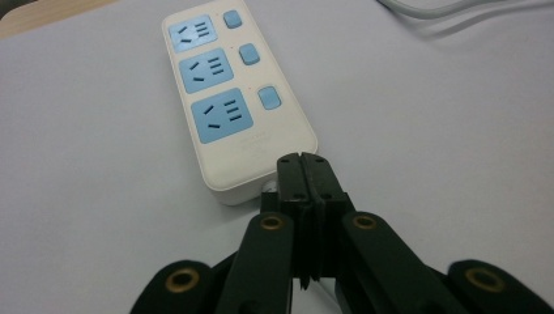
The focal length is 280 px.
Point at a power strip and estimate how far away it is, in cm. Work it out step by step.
Position in the image: (248, 126)
Opposite edges: (187, 118), (281, 72)
Size in the image = √((281 − 187)² + (118 − 72)²) = 105 px
Real size ≈ 7.0 cm
Depth = focal length × real size / size in the image = 280 × 7.0 / 105 = 18.7 cm
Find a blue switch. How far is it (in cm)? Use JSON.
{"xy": [268, 94], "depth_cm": 18.5}
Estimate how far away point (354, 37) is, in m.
0.244
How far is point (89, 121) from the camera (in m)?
0.226
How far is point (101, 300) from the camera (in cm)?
16.4
